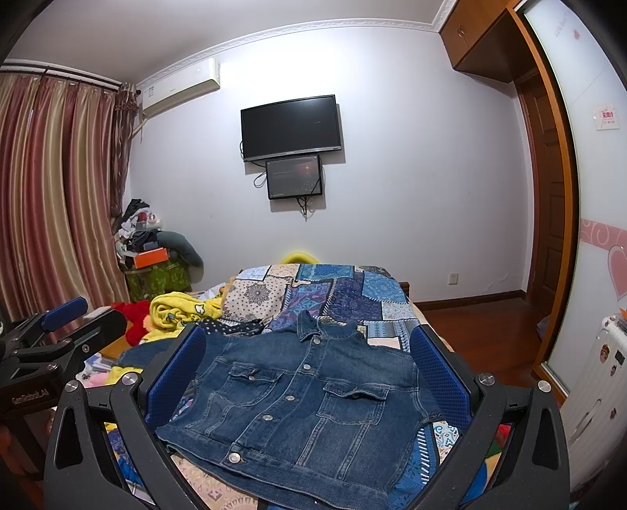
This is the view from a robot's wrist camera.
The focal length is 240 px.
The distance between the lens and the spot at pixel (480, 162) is 145 cm.
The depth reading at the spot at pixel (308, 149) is 157 cm.
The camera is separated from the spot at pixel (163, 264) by 164 cm.
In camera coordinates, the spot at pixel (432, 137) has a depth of 148 cm.
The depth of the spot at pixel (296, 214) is 177 cm.
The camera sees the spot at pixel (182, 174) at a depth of 180 cm.
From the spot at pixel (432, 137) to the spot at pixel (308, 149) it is 95 cm.
